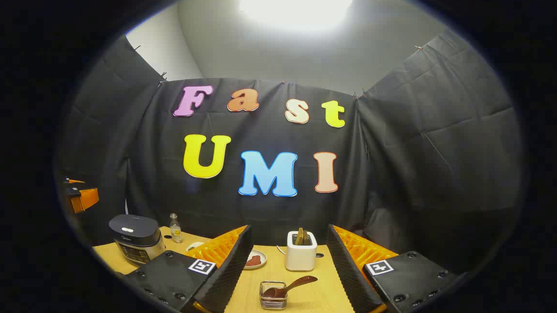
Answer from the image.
From the camera's point of view, is point (408, 126) more than 200 centimetres away?
A: No
B: Yes
A
How distant is point (300, 154) from point (321, 102)?
A: 55.1 centimetres
B: 32.5 centimetres
A
Could you estimate how far point (300, 154) is from the camera?
A: 102.0 centimetres
B: 206.0 centimetres
A
